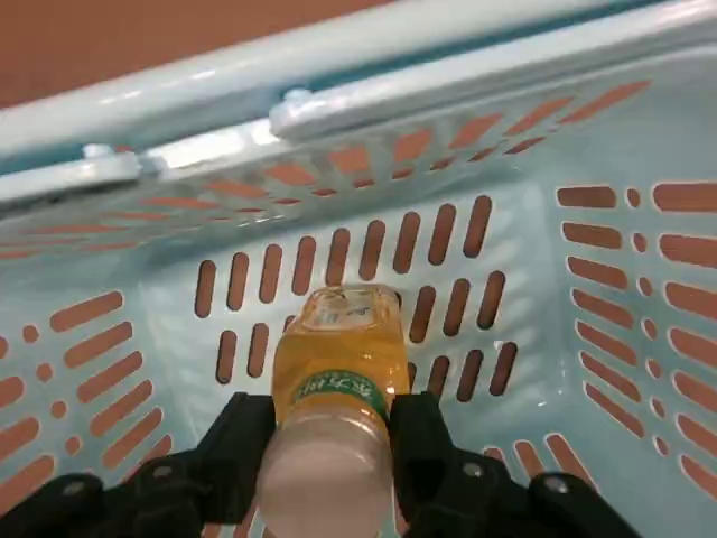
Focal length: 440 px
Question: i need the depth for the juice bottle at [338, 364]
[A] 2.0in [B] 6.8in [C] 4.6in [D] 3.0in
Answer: B

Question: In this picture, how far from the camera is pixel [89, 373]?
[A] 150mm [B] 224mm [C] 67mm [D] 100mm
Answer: B

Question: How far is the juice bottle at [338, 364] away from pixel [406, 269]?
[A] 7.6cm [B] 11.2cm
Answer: B

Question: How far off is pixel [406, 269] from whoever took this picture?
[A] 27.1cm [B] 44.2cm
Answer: A

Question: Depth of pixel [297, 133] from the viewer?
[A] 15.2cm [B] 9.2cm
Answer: B

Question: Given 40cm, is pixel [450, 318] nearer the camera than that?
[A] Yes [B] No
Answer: A

